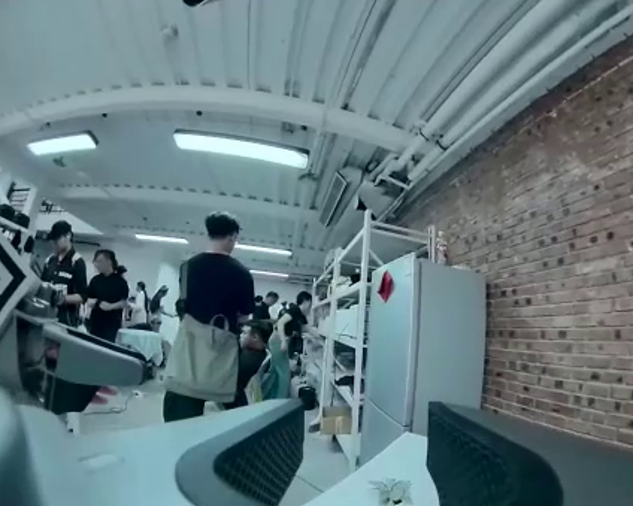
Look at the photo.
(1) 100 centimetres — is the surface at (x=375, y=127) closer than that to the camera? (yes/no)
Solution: No
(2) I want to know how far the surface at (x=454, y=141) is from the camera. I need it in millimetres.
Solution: 1305 millimetres
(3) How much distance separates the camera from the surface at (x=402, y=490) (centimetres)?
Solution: 25.7 centimetres
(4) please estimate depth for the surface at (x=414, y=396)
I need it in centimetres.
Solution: 79.3 centimetres
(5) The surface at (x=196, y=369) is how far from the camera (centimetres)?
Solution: 102.6 centimetres
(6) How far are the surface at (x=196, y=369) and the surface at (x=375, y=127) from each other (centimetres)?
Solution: 206.1 centimetres
